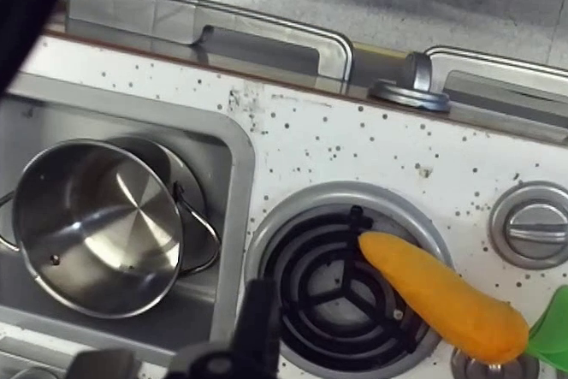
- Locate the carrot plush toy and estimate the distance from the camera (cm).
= (445, 297), 35.0 cm
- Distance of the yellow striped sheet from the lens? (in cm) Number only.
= Can't see any yellow striped sheet
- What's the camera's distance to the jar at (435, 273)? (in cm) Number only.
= Not visible
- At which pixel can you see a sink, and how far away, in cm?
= (239, 220), 40.7 cm
